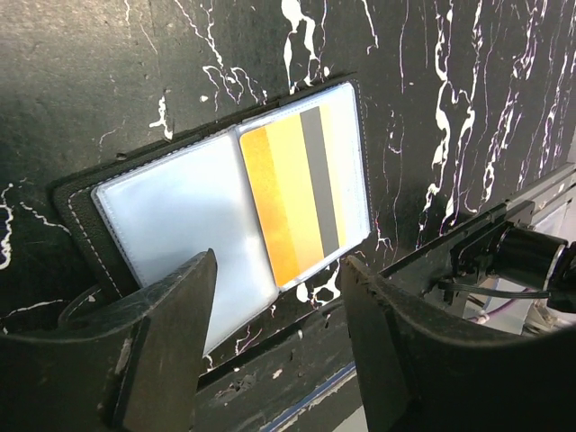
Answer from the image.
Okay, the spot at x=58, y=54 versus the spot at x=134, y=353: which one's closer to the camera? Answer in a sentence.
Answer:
The spot at x=134, y=353 is nearer the lens.
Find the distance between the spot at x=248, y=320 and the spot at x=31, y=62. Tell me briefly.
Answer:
15.0 cm or so.
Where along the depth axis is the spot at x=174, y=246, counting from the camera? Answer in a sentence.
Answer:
It's about 14.7 cm away.
